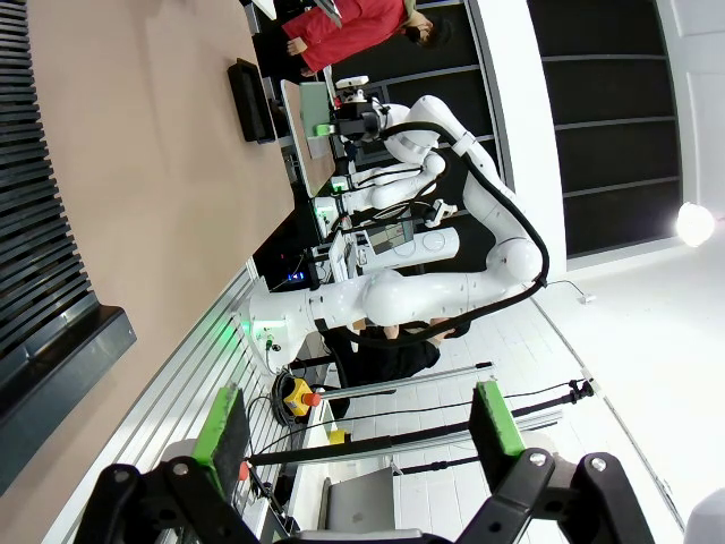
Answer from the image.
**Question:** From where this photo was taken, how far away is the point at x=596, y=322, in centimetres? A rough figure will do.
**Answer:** Maybe 386 cm.

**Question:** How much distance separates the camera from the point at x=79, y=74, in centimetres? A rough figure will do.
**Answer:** 30 cm, roughly.

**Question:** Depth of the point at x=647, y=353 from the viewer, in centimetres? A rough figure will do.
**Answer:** Roughly 316 cm.

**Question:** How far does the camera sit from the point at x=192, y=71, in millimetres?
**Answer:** The depth is 566 mm.

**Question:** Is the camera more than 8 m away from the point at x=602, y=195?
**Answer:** no

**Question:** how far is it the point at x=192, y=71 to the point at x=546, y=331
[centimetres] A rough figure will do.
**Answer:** Approximately 427 cm.

